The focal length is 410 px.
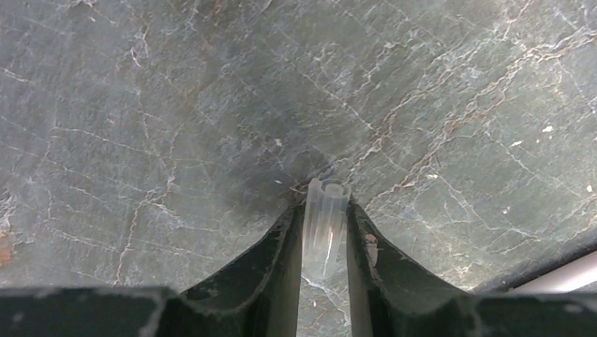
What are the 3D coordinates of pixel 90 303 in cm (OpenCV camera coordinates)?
(-1.7, 1.1, 3.5)

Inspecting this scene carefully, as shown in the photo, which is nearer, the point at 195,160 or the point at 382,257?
the point at 382,257

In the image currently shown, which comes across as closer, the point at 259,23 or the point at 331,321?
the point at 259,23

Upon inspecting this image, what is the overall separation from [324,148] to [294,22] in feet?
0.138

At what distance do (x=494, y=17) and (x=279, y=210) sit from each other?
0.095 metres

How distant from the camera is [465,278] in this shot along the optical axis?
0.166 metres

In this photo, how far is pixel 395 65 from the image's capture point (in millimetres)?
120

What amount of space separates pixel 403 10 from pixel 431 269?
0.341ft

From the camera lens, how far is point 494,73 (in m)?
0.119

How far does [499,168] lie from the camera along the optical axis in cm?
13.7

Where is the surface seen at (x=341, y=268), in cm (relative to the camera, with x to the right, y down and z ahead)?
(1.8, 4.1, 16.6)

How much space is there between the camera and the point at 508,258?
0.159m

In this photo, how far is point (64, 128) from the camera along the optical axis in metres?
0.138

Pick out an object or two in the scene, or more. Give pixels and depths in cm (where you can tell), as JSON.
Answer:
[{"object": "red-ended pen", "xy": [586, 271], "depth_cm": 15.1}, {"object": "short clear pen cap", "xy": [325, 231]}]

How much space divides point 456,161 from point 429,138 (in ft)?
0.046

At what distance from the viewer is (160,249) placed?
0.541 ft

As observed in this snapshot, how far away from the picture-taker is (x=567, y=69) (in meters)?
0.117

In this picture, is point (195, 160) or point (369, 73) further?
point (195, 160)
